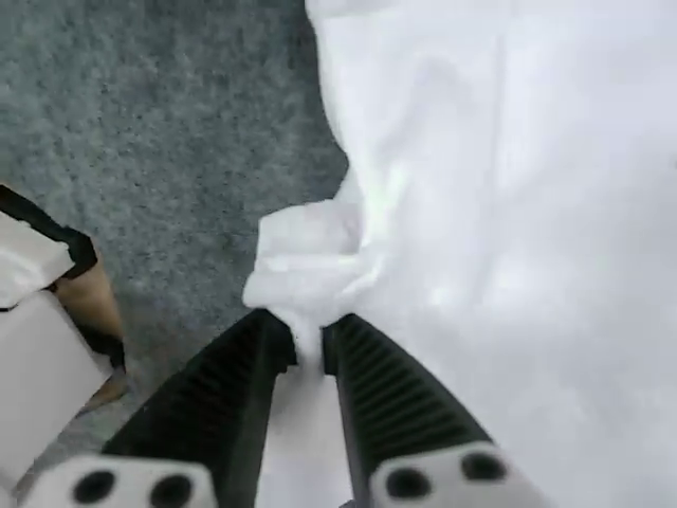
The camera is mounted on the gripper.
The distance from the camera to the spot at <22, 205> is 6.7 in.
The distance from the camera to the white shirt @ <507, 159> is 4.8 in.
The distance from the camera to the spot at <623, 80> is 4.3 in.
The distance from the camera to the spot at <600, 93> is 4.4 in.
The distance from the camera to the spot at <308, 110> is 5.2 in.
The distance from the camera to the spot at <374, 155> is 4.9 in.
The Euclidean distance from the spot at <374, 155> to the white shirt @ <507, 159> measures 1.3 in.
